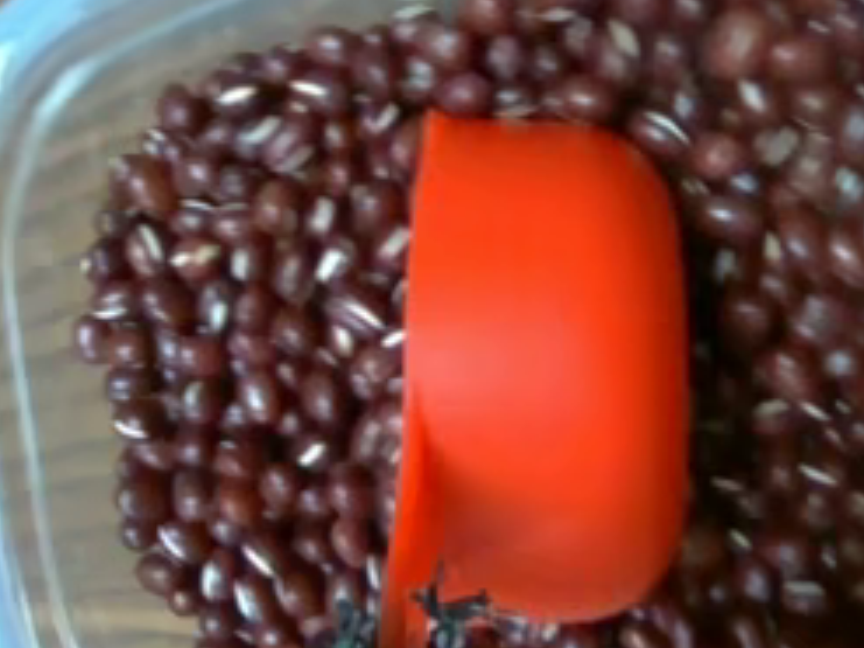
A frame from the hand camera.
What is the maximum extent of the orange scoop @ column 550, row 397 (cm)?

5.4

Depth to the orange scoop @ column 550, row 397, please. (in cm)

11.5

